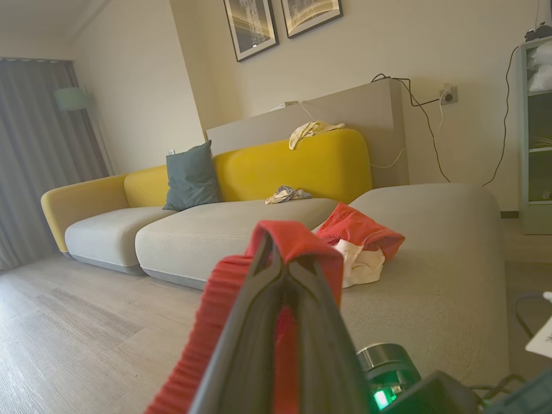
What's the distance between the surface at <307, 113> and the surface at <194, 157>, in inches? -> 31.6 in
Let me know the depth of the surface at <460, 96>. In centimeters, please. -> 143.6 cm
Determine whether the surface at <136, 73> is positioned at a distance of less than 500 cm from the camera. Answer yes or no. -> yes
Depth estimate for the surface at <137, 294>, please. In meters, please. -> 1.627 m
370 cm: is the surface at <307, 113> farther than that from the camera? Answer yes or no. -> no
